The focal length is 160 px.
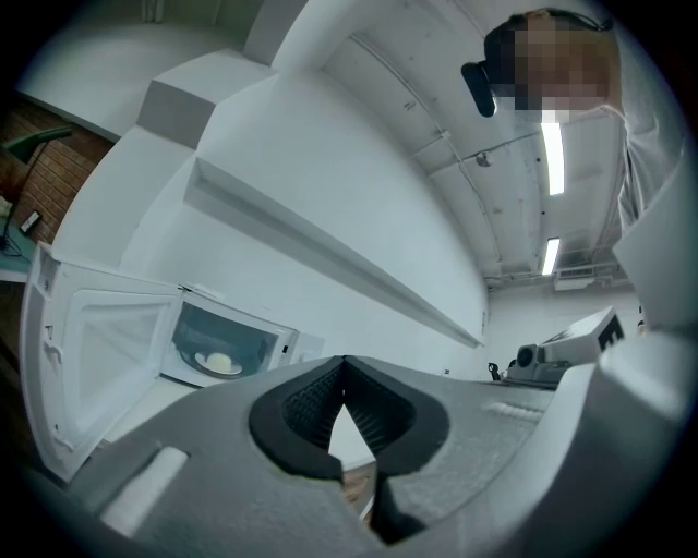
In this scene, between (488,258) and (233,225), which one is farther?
(488,258)

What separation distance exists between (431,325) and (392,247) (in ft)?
3.80

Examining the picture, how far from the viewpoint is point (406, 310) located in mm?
1441

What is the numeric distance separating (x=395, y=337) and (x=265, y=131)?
166.7 centimetres

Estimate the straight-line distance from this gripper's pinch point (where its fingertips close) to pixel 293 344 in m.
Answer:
0.41

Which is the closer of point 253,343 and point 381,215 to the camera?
point 253,343

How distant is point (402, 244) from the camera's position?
1.25 m

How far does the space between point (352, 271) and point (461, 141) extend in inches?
83.27

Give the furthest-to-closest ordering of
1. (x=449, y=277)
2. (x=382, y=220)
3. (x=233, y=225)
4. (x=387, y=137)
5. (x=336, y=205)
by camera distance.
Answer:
1. (x=449, y=277)
2. (x=387, y=137)
3. (x=382, y=220)
4. (x=336, y=205)
5. (x=233, y=225)

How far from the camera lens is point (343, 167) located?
94.3cm

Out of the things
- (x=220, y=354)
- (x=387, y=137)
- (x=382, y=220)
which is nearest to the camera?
(x=220, y=354)

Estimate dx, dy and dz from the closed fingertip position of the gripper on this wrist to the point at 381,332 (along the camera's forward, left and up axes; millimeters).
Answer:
(1099, -254, -381)

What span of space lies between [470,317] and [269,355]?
3.04 m

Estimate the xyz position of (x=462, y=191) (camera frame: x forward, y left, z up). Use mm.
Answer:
(1887, -1635, 1204)

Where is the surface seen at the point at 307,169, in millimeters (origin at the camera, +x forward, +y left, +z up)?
(781, 214, 576)

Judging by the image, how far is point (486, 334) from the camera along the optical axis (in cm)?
336.6

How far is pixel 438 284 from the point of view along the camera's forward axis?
160.1 cm

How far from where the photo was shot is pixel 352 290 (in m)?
1.09

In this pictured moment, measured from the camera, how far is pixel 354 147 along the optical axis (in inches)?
41.09

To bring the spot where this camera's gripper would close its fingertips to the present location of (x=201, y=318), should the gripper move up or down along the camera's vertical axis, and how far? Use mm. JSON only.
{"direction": "down", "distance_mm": 65}

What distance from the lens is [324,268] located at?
97.6 centimetres

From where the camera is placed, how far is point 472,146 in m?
1.40

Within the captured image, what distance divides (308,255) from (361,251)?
311mm

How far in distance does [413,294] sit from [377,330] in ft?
1.44

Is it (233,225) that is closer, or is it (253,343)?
(253,343)

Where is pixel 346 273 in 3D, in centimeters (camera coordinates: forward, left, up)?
(107.3, 0.4, 2.3)

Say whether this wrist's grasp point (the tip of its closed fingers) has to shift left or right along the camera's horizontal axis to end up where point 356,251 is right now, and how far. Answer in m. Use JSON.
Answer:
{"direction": "right", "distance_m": 0.044}
